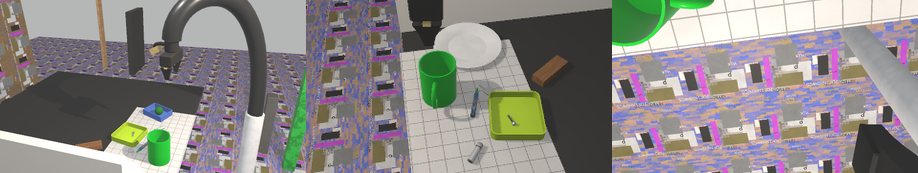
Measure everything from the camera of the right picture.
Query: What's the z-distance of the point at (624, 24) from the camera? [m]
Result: 0.333 m.
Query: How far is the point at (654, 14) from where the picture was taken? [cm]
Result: 38.5 cm.
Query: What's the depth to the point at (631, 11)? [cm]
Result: 36.7 cm.
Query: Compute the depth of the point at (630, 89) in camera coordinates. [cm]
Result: 141.9 cm.
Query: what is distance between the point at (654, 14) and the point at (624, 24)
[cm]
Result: 5.9 cm.
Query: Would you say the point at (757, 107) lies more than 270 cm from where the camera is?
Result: No.
